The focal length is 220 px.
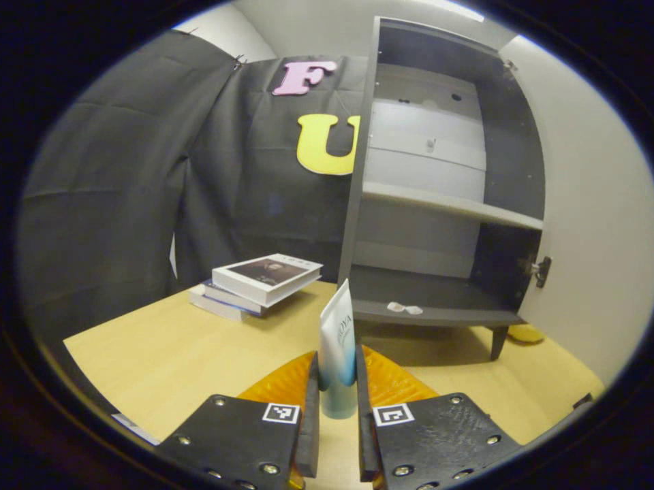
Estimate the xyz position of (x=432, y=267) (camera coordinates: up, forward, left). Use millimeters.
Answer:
(-72, 571, -305)

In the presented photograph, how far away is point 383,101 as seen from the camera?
0.545 metres

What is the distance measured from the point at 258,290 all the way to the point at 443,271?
503 mm

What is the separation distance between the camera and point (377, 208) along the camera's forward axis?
57.8 centimetres

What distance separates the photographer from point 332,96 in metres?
0.790

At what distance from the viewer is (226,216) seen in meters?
0.842

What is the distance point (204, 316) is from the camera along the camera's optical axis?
43.8cm

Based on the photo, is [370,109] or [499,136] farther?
[499,136]

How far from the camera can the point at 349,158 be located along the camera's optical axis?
2.551ft

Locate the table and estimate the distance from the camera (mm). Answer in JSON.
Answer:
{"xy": [176, 347], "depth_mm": 297}

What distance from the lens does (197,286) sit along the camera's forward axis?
49.2 cm

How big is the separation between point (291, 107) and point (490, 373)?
125.8 cm

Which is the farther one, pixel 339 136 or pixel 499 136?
pixel 339 136

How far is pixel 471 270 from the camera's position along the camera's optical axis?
551mm

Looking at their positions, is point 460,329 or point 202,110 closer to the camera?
point 460,329

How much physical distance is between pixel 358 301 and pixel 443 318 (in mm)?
149

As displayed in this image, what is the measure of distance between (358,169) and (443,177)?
16.00 inches

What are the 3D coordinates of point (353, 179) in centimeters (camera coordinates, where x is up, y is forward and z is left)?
(10.7, 29.7, -3.8)
